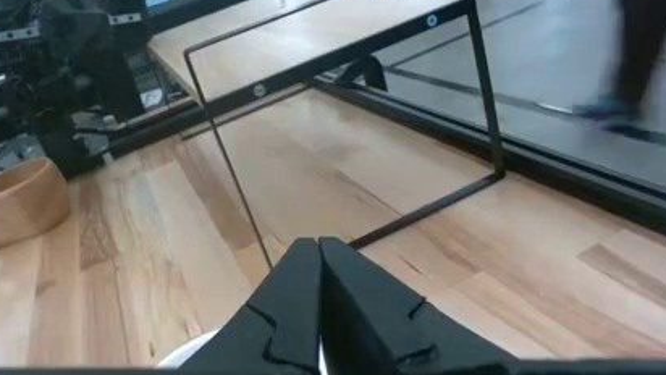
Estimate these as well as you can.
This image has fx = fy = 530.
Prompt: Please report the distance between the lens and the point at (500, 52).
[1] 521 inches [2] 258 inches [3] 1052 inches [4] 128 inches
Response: 4

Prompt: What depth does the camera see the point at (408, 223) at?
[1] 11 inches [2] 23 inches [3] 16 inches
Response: 3

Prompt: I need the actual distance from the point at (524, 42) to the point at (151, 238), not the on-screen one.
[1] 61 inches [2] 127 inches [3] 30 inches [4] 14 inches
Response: 2

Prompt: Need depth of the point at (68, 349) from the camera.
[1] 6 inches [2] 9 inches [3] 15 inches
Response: 3

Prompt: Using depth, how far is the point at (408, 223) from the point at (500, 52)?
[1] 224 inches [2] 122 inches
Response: 2

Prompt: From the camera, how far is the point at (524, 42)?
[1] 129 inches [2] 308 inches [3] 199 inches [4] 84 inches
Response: 1

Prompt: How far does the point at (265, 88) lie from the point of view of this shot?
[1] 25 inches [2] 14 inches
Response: 2

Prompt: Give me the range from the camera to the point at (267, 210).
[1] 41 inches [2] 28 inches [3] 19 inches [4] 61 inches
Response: 3

